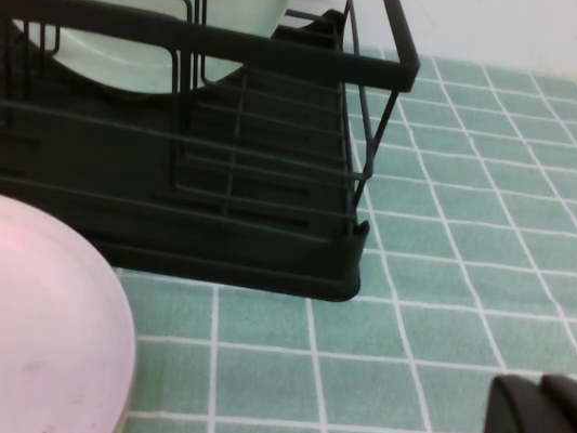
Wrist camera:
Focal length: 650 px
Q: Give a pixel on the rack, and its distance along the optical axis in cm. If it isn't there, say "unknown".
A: (254, 135), 46.7 cm
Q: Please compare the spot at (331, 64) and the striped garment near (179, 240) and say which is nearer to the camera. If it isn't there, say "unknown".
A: unknown
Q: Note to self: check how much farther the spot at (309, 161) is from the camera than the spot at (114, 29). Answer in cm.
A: I'd say 18.9 cm.
